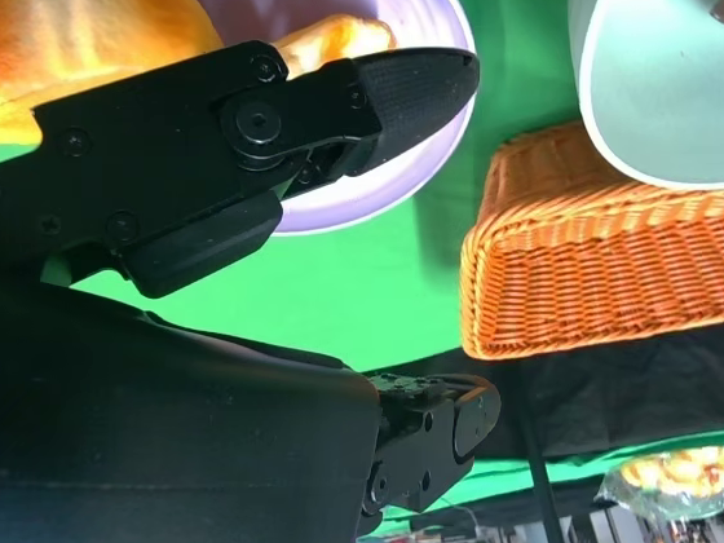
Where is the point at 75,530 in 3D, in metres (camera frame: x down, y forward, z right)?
(0.026, 0.050, -0.029)

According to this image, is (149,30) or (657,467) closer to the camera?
(149,30)

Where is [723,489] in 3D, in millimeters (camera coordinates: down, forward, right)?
(373, 824, 618)

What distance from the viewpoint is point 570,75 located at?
0.278 m

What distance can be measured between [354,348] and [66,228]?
456 mm

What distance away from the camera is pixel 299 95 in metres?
0.084

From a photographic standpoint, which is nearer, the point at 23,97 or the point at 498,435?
the point at 23,97

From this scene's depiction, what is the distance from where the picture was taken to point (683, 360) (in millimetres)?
818

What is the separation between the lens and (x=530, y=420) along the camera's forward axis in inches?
32.27

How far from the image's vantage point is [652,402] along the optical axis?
0.800 meters

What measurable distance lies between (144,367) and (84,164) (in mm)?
30

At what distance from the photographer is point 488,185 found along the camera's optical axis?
0.301m

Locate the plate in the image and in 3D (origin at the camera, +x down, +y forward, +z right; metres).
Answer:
(400, 182), at (-0.053, 0.302, 0.023)

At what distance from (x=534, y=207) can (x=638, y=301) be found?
200mm

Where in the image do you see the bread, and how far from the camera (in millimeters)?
[98, 34], 165 millimeters

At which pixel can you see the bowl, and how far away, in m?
[681,87], 0.262 m

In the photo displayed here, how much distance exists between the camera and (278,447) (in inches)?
2.61

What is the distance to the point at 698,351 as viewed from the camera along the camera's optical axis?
819mm

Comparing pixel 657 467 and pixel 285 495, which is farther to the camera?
pixel 657 467

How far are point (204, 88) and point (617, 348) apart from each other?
35.73 inches

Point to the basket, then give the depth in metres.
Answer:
(618, 248), 0.401 metres
